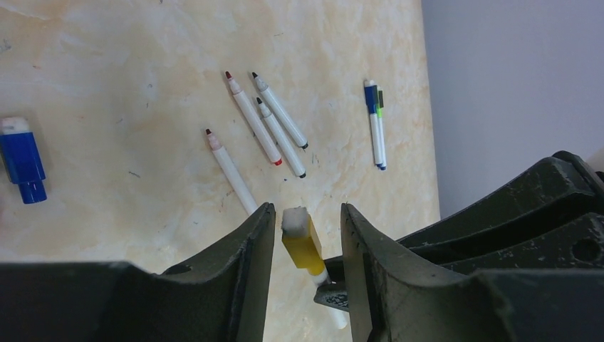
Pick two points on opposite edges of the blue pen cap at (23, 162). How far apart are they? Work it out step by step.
Actual size ≈ 4.0 cm
Endpoints: (9, 117), (35, 202)
Apparent size = √((35 - 9)² + (202 - 117)²) = 89 px
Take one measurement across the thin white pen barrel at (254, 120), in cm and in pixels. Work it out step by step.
Actual size ≈ 6.5 cm
Endpoints: (239, 93), (277, 161)
Apparent size = √((277 - 239)² + (161 - 93)²) = 78 px
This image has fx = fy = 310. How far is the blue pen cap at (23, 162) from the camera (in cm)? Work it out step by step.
Distance from the camera = focal length × actual size / apparent size = 310 × 4.0 / 89 = 13.9 cm
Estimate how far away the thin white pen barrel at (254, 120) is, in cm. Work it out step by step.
Distance from the camera = focal length × actual size / apparent size = 310 × 6.5 / 78 = 25.8 cm
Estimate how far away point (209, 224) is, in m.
0.229
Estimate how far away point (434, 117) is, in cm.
63.5
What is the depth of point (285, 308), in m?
0.296
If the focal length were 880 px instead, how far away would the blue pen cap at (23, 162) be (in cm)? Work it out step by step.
Distance from the camera = focal length × actual size / apparent size = 880 × 4.0 / 89 = 39.6 cm
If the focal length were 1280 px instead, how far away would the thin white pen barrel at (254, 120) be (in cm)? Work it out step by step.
Distance from the camera = focal length × actual size / apparent size = 1280 × 6.5 / 78 = 106.7 cm
